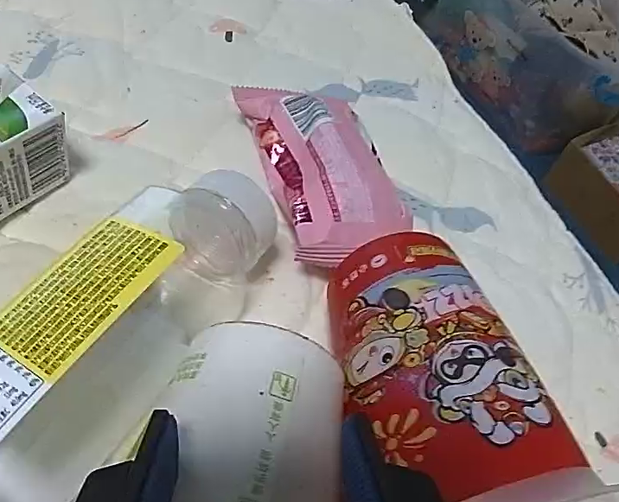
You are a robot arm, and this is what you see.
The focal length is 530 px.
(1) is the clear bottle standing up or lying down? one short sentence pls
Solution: It is lying on its side.
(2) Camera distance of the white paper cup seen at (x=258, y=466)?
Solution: Approximately 0.118 m
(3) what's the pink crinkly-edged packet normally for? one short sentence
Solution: It's a wrapper for holding and protecting a packaged product, most likely a snack.
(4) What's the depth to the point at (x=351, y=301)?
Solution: Approximately 0.184 m
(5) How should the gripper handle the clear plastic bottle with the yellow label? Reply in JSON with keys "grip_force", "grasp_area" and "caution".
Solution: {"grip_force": "light", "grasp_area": "around the middle of the body", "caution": "thin clear plastic may dent if squeezed hard"}
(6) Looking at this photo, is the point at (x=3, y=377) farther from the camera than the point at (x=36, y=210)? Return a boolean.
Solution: False
